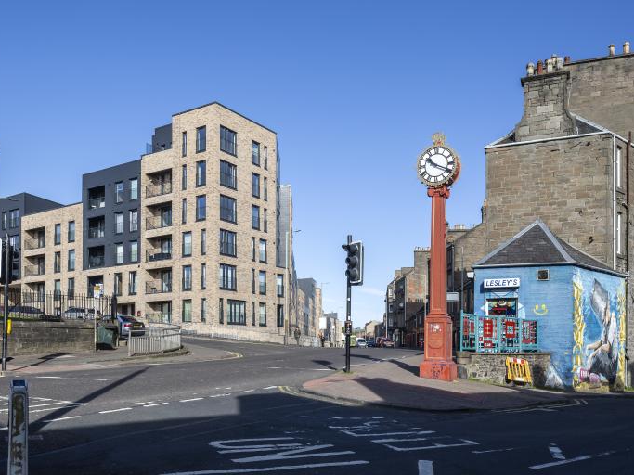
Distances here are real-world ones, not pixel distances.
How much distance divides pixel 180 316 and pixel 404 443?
52.3 metres

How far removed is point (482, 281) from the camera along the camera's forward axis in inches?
1018

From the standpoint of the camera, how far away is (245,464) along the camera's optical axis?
28.2 feet

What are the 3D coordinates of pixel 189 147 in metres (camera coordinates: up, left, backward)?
(7.86, 11.15, -62.25)

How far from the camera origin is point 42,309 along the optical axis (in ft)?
123

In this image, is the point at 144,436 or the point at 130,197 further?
the point at 130,197

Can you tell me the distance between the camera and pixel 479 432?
11876 millimetres

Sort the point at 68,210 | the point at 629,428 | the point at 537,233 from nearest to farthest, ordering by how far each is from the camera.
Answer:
the point at 629,428
the point at 537,233
the point at 68,210

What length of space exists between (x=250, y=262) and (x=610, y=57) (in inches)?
1466

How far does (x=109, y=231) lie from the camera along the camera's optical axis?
225ft

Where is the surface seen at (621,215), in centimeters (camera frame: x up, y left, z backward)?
(88, -1229, -2876)

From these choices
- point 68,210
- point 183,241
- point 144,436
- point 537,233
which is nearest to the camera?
point 144,436

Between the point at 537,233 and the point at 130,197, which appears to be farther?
the point at 130,197

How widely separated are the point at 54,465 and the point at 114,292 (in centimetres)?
5948

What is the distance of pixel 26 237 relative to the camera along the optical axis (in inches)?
3088

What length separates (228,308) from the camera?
200 ft

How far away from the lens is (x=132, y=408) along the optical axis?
13.4 m

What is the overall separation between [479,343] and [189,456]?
15.9 metres

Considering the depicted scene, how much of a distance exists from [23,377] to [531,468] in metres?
15.3

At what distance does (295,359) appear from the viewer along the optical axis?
97.6 feet

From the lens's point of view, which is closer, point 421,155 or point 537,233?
point 421,155

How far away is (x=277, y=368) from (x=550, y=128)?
1547 cm

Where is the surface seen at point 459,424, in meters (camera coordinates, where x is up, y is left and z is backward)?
(-3.45, -2.62, -13.13)
